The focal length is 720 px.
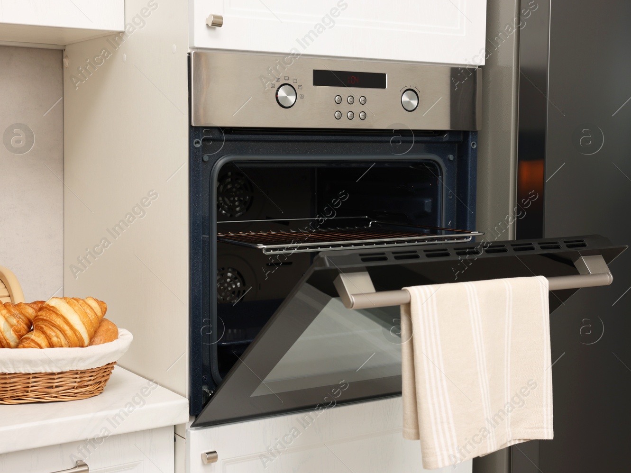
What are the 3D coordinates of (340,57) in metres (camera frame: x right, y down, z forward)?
(0.04, -0.30, 1.22)

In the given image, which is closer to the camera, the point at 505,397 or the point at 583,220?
the point at 505,397

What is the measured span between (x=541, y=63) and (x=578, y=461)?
29.3 inches

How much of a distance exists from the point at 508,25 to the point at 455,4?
115 millimetres

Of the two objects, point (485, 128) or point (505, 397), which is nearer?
point (505, 397)

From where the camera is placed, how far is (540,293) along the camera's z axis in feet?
3.65

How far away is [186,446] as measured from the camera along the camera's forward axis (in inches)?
45.8

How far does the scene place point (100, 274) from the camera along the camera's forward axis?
145 cm

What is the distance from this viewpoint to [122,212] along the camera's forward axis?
1.32 metres

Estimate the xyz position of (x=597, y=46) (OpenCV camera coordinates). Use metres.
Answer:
(0.51, -0.34, 1.30)

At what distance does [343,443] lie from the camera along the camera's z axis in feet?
4.25

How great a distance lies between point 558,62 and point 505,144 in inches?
6.9

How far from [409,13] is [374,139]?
23 centimetres

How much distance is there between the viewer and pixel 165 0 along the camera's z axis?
1148mm

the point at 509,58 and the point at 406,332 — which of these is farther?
the point at 509,58

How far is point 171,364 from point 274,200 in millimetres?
388

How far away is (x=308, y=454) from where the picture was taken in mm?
1257

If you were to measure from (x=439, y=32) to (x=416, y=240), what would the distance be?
0.40m

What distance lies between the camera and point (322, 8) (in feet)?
3.90

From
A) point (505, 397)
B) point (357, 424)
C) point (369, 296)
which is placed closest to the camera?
point (369, 296)

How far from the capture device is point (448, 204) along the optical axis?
1.38 m

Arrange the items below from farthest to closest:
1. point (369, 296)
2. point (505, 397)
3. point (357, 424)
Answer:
1. point (357, 424)
2. point (505, 397)
3. point (369, 296)

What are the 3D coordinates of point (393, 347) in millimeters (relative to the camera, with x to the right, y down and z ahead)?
(141, 201, 1308)
